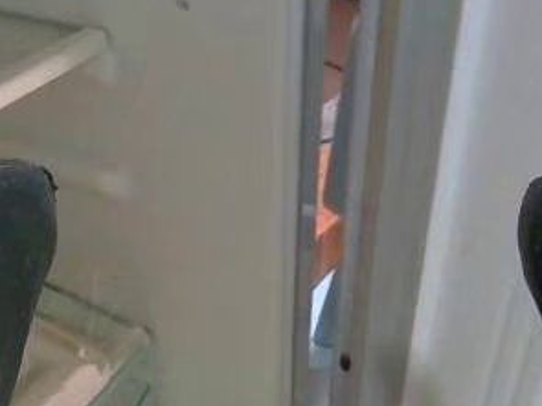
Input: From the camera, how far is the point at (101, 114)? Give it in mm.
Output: Roughly 343 mm from the viewpoint.
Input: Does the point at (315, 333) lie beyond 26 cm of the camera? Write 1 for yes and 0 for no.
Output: 1
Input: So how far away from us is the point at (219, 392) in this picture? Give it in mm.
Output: Its depth is about 424 mm.
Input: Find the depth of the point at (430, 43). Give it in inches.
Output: Depth: 9.9 in.
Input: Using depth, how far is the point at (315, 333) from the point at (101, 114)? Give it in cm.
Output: About 14.8 cm apart.
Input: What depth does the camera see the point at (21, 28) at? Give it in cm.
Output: I'd estimate 32.8 cm.
